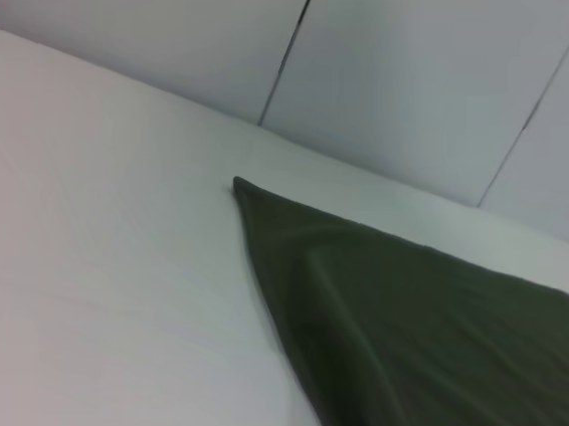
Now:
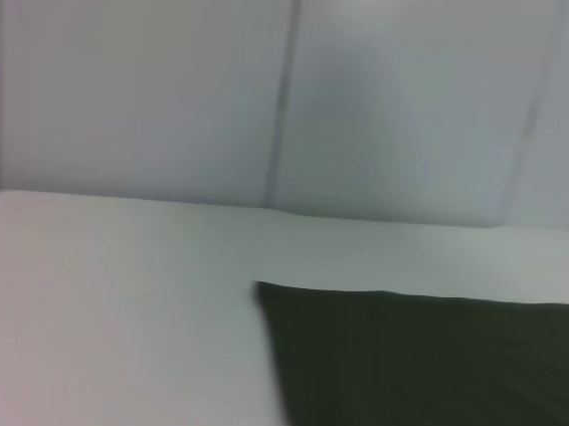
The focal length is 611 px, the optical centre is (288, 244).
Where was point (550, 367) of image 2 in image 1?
[503, 323]
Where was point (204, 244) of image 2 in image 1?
[191, 135]
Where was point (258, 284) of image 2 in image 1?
[235, 179]
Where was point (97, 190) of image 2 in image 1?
[92, 59]
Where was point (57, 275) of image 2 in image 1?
[35, 113]
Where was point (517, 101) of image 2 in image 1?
[530, 87]
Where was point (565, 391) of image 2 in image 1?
[513, 344]
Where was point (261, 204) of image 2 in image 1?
[255, 122]
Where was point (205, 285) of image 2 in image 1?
[184, 166]
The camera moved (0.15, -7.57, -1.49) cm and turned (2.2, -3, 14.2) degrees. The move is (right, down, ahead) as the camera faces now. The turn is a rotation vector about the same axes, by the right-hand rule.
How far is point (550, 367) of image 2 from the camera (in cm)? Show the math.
Same point in image 1: (503, 323)
Lens distortion: small
Without the rotation = (503, 323) rotated by (-2.2, 3, -14.2) degrees = (557, 288)
Shift in y = 288 − 367 = -79 px
Pixels from centre = 288 − 244 = 44 px
Depth = (focal length × move down − pixels from centre × move ahead) ÷ shift = (611 × (-7.57) − 44 × (-1.49)) ÷ (-79) = (-4625.27 − (-65.56)) ÷ (-79) = -4559.71 ÷ (-79) = 57.7 cm
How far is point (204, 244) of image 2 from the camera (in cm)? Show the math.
Same point in image 1: (191, 135)
Lens distortion: small
Without the rotation = (191, 135) rotated by (-2.2, 3, -14.2) degrees = (203, 182)
Shift in y = 182 − 244 = -62 px
Pixels from centre = 182 − 244 = -62 px
Depth = (focal length × move down − pixels from centre × move ahead) ÷ shift = (611 × (-7.57) − (-62) × (-1.49)) ÷ (-62) = (-4625.27 − 92.38) ÷ (-62) = -4717.65 ÷ (-62) = 76.1 cm
